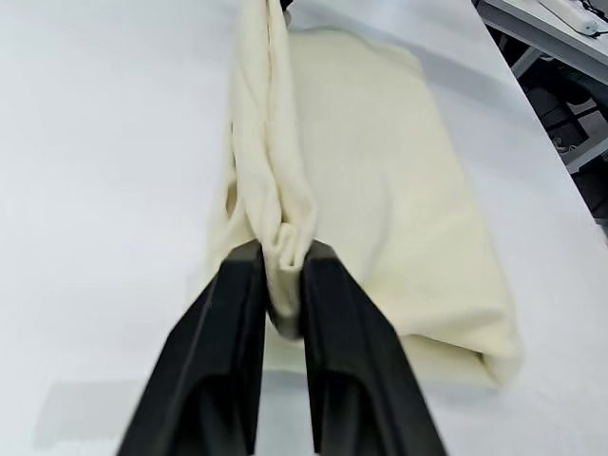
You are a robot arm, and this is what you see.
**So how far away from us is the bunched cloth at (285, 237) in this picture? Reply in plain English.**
Around 8.4 cm.

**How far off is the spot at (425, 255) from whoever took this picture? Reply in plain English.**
Approximately 15.0 cm.

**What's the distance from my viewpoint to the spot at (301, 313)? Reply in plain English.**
Its depth is about 7.8 cm.

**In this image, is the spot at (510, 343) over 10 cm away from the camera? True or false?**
True

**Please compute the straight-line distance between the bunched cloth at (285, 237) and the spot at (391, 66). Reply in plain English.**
Around 24.8 cm, point to point.

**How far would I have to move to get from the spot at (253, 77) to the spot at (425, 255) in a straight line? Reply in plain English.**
approx 13.2 cm

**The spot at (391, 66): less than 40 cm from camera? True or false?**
True

